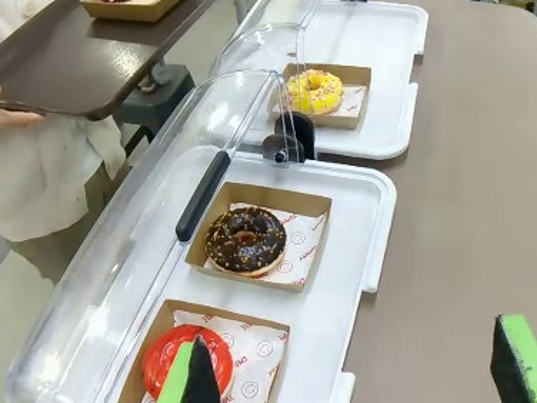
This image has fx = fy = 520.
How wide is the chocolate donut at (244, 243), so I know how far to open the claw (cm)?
9.3 cm.
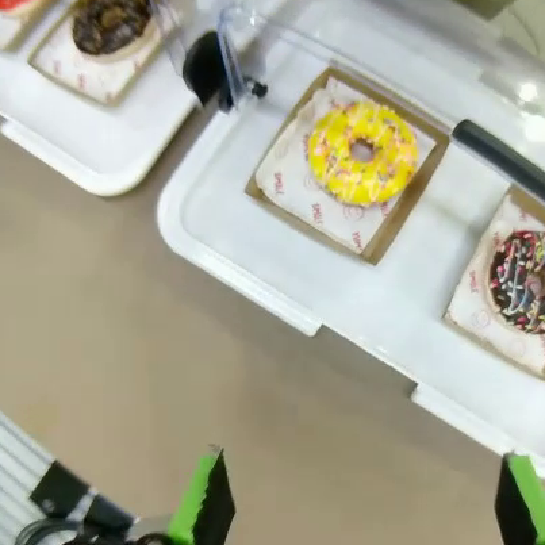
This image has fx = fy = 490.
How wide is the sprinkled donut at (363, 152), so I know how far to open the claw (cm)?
9.3 cm.
